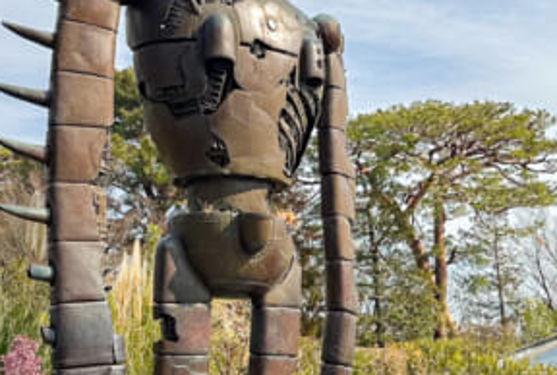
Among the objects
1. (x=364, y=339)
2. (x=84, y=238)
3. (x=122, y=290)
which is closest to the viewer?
(x=84, y=238)

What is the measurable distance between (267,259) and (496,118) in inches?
703

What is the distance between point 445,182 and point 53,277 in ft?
58.5

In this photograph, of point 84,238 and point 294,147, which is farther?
point 294,147

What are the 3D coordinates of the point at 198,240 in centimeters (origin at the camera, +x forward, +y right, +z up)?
(397, -37, -24)

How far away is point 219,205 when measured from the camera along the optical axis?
4013mm

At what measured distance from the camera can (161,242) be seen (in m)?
4.08

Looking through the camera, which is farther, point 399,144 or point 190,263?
point 399,144

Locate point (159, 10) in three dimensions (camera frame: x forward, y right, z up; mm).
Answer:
(3908, -536, 799)

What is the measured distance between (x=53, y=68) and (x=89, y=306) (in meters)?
1.01

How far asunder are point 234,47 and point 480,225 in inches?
704

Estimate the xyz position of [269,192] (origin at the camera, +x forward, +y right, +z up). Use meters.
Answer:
(4.17, -0.04, -0.02)

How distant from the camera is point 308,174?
20.5 meters

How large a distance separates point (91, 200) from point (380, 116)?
56.9ft

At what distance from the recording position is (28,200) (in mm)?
20146

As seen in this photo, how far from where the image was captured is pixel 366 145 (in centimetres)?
2070

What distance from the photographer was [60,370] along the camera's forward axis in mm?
3475

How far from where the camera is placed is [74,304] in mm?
3535

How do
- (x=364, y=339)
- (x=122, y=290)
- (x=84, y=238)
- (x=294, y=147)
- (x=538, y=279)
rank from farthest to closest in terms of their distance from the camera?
(x=538, y=279), (x=364, y=339), (x=122, y=290), (x=294, y=147), (x=84, y=238)

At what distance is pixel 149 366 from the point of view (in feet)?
19.4

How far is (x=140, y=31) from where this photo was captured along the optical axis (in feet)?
13.0

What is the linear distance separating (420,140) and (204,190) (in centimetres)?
1720

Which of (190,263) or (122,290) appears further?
(122,290)
